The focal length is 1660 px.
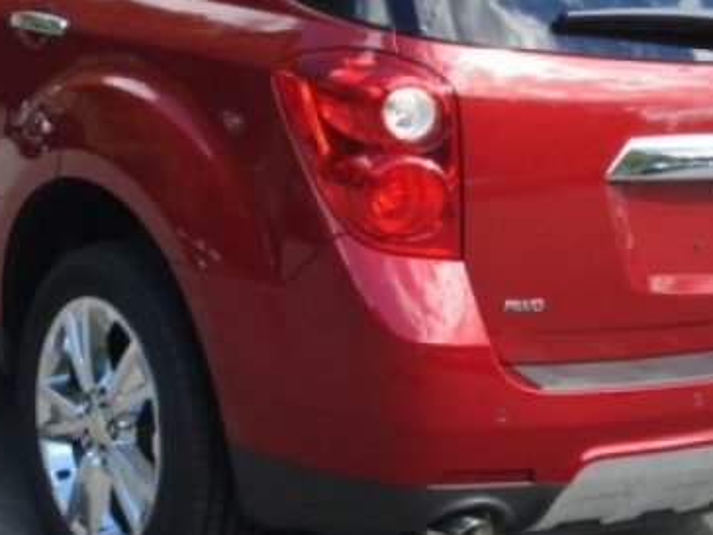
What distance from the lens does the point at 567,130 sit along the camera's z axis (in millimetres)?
3234

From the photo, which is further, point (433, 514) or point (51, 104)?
point (51, 104)

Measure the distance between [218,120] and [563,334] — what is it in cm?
81

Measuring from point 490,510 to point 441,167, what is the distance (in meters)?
0.68

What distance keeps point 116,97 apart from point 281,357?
2.53ft

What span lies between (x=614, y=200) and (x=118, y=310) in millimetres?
1095

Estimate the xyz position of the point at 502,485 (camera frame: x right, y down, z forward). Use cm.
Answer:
(28, 42, 324)

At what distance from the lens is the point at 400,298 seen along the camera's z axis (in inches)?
123

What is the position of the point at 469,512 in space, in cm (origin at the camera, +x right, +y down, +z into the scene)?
(22, 47, 325)

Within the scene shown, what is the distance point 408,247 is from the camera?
3.15 metres

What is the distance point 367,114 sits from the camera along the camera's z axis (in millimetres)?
3123

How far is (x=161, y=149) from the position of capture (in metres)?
3.46

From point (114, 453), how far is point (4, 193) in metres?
0.75

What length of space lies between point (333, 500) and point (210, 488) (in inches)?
12.9

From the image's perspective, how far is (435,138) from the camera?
3.14 meters

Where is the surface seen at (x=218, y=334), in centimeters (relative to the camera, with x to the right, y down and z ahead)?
(-28, 13, 334)

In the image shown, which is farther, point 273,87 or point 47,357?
point 47,357

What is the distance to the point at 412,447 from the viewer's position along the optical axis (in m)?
3.16

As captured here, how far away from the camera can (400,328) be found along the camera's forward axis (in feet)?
10.2

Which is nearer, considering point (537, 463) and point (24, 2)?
point (537, 463)

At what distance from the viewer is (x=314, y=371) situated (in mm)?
3186
